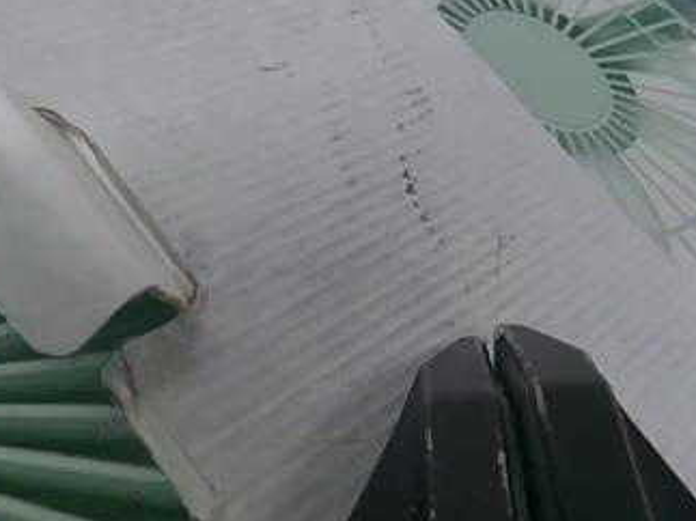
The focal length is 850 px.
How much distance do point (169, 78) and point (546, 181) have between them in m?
0.059

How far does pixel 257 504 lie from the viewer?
3.58 inches

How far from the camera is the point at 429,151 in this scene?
0.129 m

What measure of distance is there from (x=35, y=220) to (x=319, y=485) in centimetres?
4.1

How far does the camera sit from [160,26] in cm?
12.3

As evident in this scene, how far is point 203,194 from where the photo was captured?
110 mm

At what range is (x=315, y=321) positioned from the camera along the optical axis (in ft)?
0.351

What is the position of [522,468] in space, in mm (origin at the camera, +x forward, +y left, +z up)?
(75, -16, -19)

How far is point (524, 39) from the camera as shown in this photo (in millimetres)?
161

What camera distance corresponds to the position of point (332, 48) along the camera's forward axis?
134mm

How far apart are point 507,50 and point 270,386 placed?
0.088 metres

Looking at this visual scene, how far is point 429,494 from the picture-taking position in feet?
0.228

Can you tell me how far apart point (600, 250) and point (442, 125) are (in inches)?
1.23

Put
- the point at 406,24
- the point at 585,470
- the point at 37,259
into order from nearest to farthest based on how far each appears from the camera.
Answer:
the point at 585,470
the point at 37,259
the point at 406,24

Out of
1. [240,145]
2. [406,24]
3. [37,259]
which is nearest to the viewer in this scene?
[37,259]

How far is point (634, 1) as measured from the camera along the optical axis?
18.3 centimetres

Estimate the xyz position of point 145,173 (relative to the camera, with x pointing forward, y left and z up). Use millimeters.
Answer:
(109, 25, 11)

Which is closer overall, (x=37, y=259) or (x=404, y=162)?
(x=37, y=259)

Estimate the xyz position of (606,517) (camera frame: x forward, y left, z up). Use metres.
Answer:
(0.065, -0.020, -0.020)

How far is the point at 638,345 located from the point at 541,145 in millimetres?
38

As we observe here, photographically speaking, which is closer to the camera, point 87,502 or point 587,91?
point 87,502

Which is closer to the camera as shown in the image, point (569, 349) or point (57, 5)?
point (569, 349)

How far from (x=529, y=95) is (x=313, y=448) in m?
0.083
